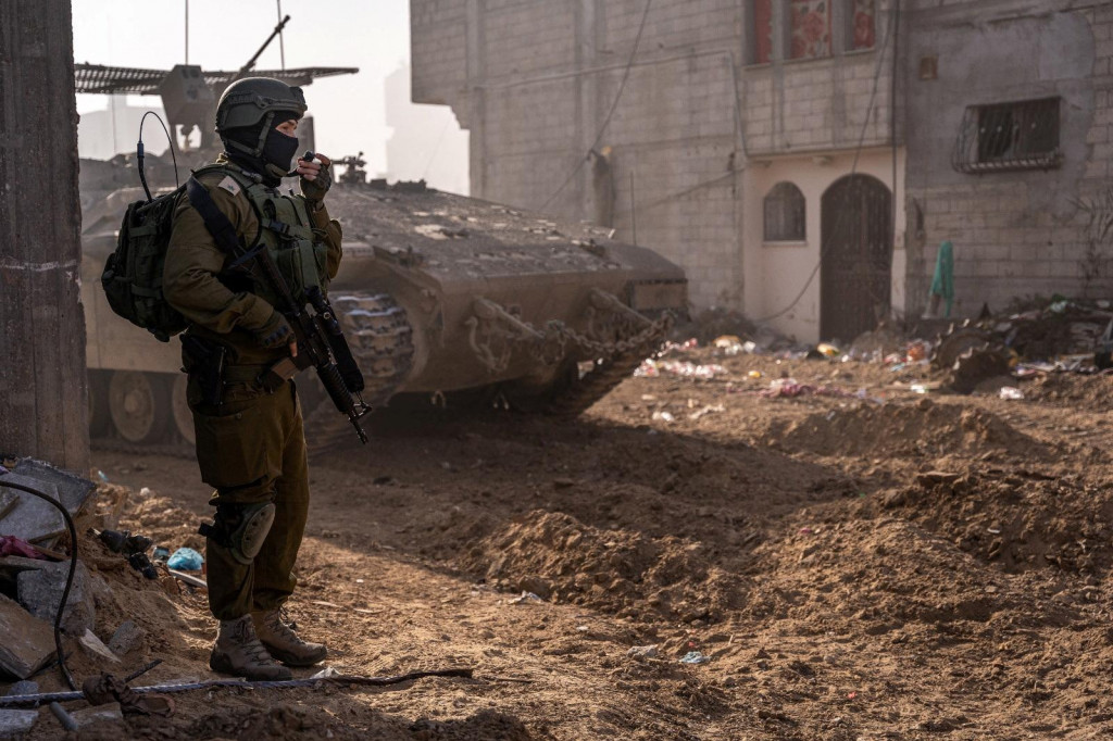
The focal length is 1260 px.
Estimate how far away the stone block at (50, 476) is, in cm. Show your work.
Endpoints: (17, 461), (89, 501)
Real size: about 29.0 cm
Size in the image = sqrt((89 - 17)^2 + (501 - 461)^2) = 82 px
Distance from the camera = focal length * real size / size in the image = 1260 * 29.0 / 82 = 445.6 cm
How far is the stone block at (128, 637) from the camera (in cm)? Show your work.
Endpoints: (138, 624), (113, 654)
Real size: about 11.8 cm
Size in the image = sqrt((138 - 113)^2 + (654 - 624)^2) = 39 px
Distance from the camera = focal length * real size / size in the image = 1260 * 11.8 / 39 = 381.2 cm
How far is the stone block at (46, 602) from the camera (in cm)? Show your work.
Endpoints: (16, 598), (93, 598)
Real size: about 22.7 cm
Size in the image = 93 - 16 = 77 px
Distance from the camera = focal length * real size / size in the image = 1260 * 22.7 / 77 = 371.5 cm
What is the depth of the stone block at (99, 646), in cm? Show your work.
Endpoints: (85, 630), (118, 662)
Real size: about 13.5 cm
Size in the image = sqrt((118 - 85)^2 + (662 - 630)^2) = 46 px
Distance from the camera = focal length * real size / size in the image = 1260 * 13.5 / 46 = 369.8 cm
